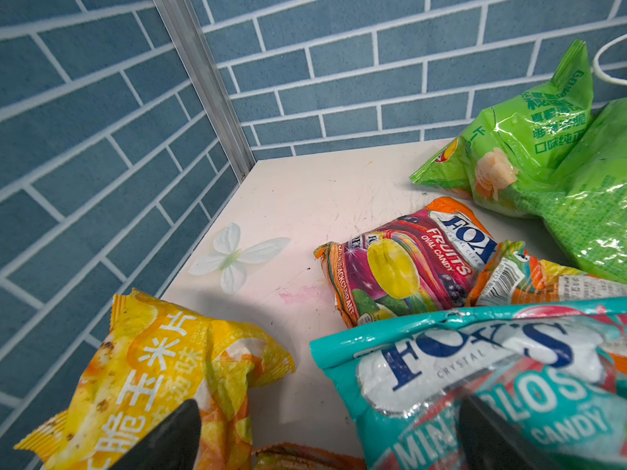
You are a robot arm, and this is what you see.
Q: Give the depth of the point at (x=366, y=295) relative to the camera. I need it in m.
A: 0.169
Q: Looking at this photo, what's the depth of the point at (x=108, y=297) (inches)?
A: 11.4
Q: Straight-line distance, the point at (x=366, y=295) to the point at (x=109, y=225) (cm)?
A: 28.5
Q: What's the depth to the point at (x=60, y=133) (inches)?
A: 10.3
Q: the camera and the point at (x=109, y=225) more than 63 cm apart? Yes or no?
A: no
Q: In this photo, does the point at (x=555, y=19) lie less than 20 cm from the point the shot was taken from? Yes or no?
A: no
